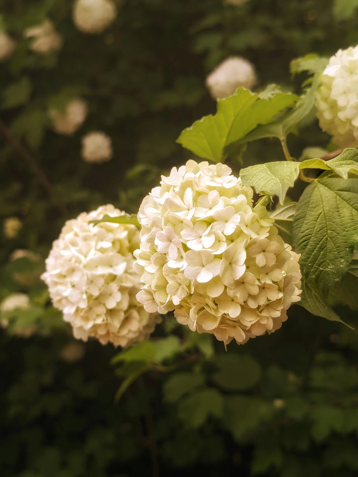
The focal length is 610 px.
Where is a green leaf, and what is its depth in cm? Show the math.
Location: (232, 123)
Opposite edges: (184, 147), (294, 94)
Size in pixels = √((294 - 184)² + (147 - 94)²) = 122 px
True size ≈ 5.2 cm
Distance from the camera = focal length × true size / size in pixels = 610 × 5.2 / 122 = 26.0 cm
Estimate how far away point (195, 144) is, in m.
0.27
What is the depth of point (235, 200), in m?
0.21
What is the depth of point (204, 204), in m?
0.21
